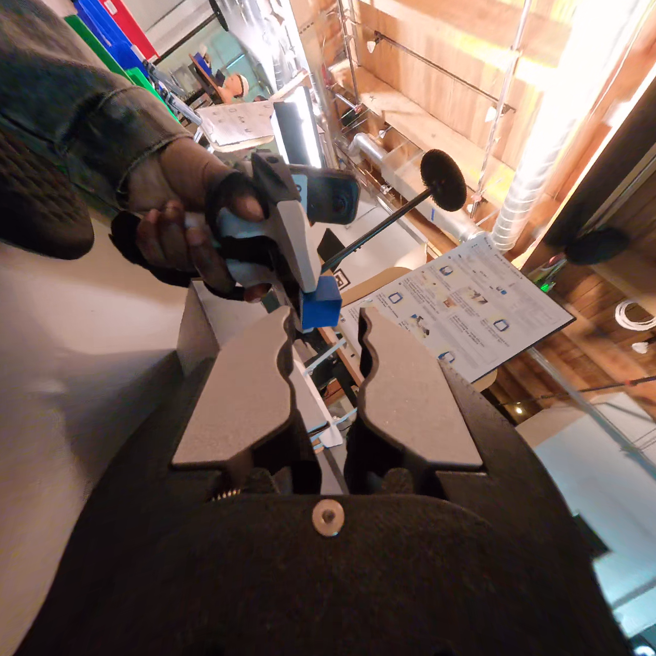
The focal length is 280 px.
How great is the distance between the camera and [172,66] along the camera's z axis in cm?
429.6

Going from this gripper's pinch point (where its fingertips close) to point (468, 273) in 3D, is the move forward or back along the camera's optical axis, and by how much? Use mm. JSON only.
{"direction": "forward", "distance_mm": 521}

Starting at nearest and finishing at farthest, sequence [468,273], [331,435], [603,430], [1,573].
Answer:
[1,573], [331,435], [468,273], [603,430]

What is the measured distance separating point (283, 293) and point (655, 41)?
2786 millimetres

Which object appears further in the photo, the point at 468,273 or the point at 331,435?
the point at 468,273

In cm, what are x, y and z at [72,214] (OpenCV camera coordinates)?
(-22.4, -9.9, 24.1)

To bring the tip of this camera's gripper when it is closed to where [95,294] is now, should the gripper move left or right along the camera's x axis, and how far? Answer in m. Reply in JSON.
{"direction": "left", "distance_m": 0.201}

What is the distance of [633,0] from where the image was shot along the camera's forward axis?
3.934ft

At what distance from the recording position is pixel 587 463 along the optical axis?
11.879ft

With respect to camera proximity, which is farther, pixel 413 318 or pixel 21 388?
pixel 413 318

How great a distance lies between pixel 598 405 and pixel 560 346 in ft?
2.961

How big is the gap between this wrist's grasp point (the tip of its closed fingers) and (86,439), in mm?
162

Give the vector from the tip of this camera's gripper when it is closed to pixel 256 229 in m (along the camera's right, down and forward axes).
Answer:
(-0.042, -0.050, 0.017)

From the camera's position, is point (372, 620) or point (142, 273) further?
point (142, 273)

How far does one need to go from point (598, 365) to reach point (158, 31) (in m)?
8.905

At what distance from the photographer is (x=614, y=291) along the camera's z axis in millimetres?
2989

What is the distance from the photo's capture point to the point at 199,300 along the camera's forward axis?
226 mm

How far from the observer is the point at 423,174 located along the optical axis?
6.056ft

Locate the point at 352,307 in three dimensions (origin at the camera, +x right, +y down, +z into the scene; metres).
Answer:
(0.058, -0.048, 0.645)

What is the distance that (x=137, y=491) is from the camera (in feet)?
0.187

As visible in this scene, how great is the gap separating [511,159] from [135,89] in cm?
403.1

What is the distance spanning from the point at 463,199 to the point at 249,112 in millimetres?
1291

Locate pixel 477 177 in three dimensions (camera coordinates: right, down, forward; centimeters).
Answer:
(175.2, -176.0, 321.8)

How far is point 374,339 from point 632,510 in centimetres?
539.0

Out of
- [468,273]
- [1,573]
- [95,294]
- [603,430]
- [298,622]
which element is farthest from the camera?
[603,430]

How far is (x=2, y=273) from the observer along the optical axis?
0.584 ft

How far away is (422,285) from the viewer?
65.6 cm
